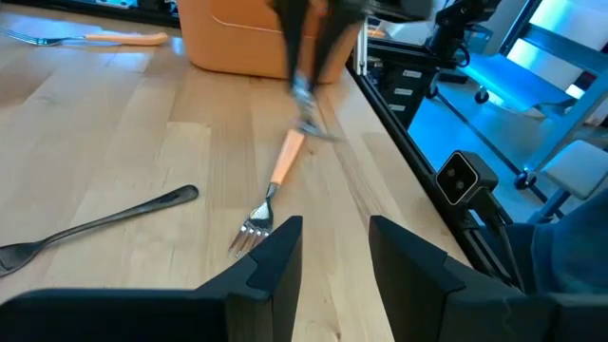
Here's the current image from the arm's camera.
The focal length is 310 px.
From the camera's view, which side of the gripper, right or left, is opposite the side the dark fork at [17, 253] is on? right
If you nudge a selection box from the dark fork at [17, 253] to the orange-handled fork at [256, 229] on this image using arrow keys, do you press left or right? right
